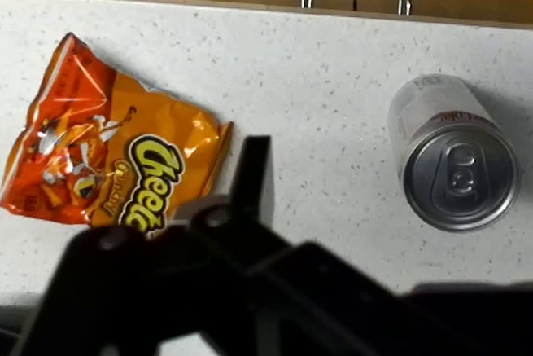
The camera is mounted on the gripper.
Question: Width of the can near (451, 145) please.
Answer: Maybe 5.0 centimetres.

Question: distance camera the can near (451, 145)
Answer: It's about 27.0 centimetres away.

